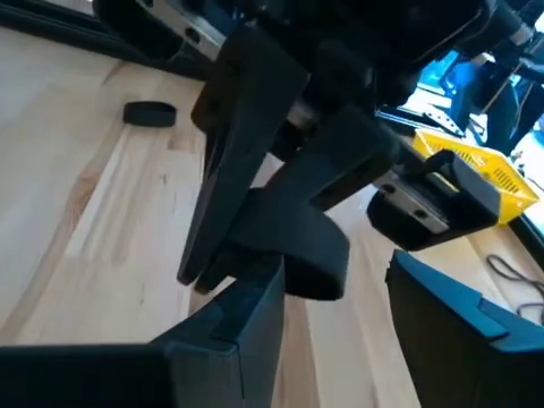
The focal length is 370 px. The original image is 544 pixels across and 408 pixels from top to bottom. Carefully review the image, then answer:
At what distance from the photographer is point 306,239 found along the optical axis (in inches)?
4.68

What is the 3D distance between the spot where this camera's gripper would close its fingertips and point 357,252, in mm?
252

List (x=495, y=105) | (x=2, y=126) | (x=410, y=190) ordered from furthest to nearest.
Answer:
(x=495, y=105)
(x=2, y=126)
(x=410, y=190)

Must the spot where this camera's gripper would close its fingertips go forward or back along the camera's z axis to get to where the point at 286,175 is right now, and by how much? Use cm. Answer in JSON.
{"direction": "forward", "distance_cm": 1.8}

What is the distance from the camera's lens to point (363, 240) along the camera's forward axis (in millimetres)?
365

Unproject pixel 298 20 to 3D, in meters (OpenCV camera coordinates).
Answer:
(0.010, -0.068, 0.136)

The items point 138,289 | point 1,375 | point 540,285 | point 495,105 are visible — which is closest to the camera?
point 1,375

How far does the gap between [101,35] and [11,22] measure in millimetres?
96

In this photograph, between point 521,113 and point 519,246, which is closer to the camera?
point 519,246

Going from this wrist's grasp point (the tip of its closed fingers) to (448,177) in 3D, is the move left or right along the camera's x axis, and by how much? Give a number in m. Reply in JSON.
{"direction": "right", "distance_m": 0.049}

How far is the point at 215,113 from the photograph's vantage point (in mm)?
150

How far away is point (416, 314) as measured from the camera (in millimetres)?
80

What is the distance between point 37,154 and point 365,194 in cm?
32.7

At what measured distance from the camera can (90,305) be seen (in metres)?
0.242

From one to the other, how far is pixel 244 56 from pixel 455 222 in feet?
0.374

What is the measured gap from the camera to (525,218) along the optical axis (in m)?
0.457

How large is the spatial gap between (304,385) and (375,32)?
21.1cm

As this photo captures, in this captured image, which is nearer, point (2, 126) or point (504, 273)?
point (2, 126)

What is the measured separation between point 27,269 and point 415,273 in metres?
0.252

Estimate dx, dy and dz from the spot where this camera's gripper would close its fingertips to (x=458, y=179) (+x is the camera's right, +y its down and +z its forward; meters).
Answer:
(0.052, -0.028, 0.029)

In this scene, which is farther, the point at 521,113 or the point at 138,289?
the point at 521,113

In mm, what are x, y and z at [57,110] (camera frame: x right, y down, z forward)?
(-211, -93, 383)

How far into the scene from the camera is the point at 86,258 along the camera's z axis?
266 mm

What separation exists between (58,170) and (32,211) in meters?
0.050

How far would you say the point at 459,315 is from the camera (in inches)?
2.51

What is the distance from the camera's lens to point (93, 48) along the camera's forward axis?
497mm

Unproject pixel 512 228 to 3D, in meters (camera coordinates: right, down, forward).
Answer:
(0.326, 0.033, 0.466)
